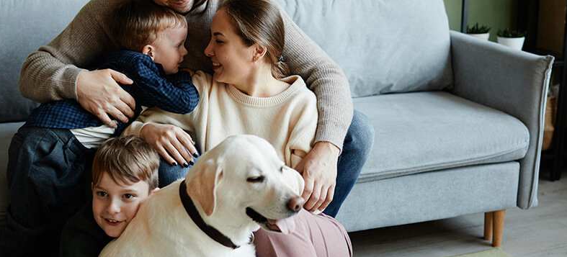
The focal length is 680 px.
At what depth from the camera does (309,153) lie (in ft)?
5.58

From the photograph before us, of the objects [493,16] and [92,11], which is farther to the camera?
[493,16]

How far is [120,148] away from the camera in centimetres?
153

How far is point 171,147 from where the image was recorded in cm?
163

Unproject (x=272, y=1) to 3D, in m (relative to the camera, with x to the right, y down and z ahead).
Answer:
(-0.03, -0.34, 1.83)

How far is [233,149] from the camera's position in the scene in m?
1.22

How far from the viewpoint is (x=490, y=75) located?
95.0 inches

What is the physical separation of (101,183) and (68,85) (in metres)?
0.35

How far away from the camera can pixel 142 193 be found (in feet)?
4.96

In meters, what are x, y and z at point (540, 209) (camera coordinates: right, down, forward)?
(0.99, 0.31, 2.62)

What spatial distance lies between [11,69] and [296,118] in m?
1.02

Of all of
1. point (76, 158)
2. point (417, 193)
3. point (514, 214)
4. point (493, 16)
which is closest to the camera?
point (76, 158)

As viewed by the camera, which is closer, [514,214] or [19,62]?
[19,62]

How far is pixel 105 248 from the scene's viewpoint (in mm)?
1436

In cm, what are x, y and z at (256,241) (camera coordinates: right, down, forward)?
(-6, 25, 152)

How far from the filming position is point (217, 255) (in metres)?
1.30

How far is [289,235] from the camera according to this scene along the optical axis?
1.50 metres

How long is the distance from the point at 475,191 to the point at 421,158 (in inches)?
10.0

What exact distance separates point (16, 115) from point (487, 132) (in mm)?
1539

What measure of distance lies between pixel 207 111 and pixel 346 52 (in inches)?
35.8

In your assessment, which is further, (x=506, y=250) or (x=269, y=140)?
(x=506, y=250)

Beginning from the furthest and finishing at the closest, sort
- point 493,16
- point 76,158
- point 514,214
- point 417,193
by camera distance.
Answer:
point 493,16 → point 514,214 → point 417,193 → point 76,158

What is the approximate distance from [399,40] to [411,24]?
0.27 feet
